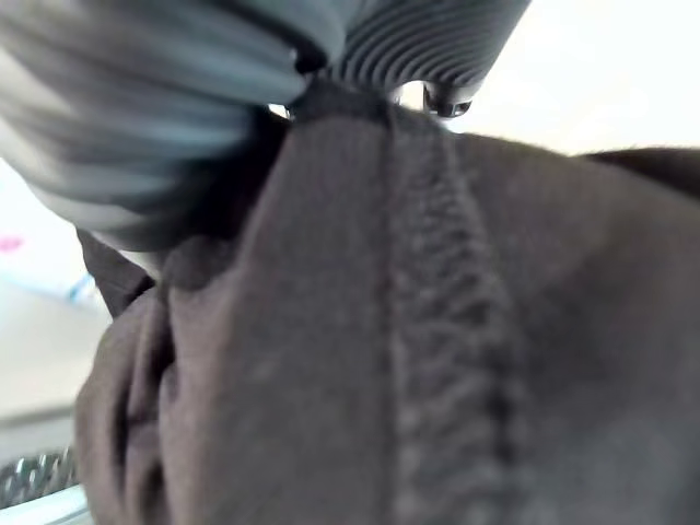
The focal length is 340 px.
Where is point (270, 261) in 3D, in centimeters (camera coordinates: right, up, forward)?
(-1.1, 0.3, 5.8)

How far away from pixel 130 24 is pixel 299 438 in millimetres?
56

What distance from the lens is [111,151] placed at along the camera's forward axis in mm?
53

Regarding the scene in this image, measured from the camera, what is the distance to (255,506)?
0.138ft

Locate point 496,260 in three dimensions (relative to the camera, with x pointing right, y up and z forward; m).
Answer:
(0.026, 0.003, 0.057)

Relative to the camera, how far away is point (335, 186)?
0.219 feet

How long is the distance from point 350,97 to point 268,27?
2.7 centimetres

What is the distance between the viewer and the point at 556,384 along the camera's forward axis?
0.045m

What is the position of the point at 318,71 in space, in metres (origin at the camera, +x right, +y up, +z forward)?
(-0.003, 0.044, 0.074)

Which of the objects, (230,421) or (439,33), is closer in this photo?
(230,421)

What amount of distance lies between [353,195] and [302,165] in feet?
0.039

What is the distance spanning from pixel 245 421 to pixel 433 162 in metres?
0.058

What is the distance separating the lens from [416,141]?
72 millimetres

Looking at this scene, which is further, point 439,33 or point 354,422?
point 439,33

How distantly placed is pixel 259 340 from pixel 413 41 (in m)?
0.067

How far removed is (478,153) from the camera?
2.67 inches

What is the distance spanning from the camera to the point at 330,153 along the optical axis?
0.070 meters

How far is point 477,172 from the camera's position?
0.065 meters

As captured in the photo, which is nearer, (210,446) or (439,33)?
(210,446)

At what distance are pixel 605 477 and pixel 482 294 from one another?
26 mm

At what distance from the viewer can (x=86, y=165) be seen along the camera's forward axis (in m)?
0.055
